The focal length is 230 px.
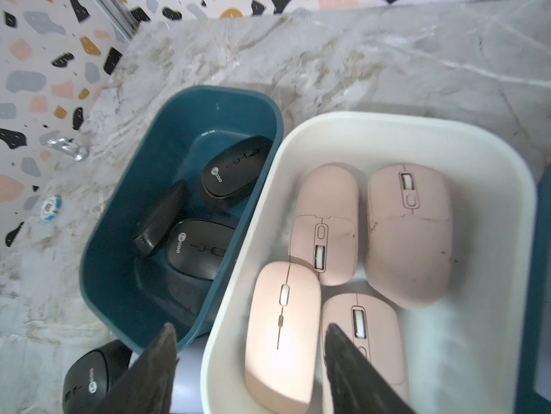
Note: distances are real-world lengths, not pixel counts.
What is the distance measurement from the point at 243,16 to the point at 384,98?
305 millimetres

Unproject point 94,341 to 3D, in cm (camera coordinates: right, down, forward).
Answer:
(-22.2, 15.4, 26.2)

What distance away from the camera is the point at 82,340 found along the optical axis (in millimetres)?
266

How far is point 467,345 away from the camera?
0.16 metres

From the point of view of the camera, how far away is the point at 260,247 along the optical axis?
0.20 metres

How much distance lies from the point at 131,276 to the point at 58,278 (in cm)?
15.6

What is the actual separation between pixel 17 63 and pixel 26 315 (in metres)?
0.40

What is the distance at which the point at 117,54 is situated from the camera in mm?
505

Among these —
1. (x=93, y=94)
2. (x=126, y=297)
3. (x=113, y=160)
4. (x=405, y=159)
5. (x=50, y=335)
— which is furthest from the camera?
(x=93, y=94)

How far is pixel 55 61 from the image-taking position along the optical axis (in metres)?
0.41

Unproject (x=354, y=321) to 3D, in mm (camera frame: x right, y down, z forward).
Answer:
(58, 79, 180)

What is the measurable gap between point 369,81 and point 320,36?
4.05 inches

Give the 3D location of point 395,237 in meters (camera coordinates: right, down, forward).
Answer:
(0.089, 0.021, 0.184)

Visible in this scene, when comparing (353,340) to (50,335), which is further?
(50,335)

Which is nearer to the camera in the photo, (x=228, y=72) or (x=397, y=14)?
(x=397, y=14)

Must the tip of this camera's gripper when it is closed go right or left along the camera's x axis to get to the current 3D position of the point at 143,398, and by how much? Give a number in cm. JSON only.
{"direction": "left", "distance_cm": 2.9}

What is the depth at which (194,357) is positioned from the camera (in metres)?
0.20

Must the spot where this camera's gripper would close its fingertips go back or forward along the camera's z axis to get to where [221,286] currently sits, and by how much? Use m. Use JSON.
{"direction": "forward", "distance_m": 0.084}

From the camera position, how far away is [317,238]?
0.20 meters

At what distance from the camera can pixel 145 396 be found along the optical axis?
0.07m

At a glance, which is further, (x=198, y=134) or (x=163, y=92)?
(x=163, y=92)

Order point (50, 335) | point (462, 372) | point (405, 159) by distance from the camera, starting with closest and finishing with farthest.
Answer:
point (462, 372)
point (405, 159)
point (50, 335)

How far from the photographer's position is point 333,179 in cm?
21.6

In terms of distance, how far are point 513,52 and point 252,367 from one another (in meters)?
0.36

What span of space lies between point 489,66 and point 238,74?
0.935 feet

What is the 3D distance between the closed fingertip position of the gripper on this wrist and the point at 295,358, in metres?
0.10

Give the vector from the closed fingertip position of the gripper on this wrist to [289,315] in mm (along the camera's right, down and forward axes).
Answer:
(20, 29, 89)
